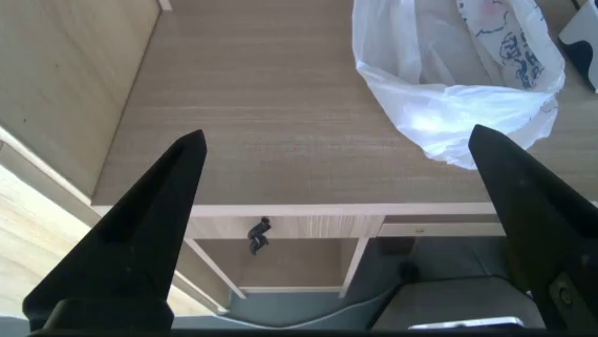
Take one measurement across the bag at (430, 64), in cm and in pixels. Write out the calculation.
Physical span: about 21.7 cm
Edge pixels: (356, 64), (563, 64)
Apparent span = 563 - 356 = 207 px
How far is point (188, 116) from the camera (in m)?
0.415
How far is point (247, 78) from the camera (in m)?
0.451
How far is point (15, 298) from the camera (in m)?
0.665
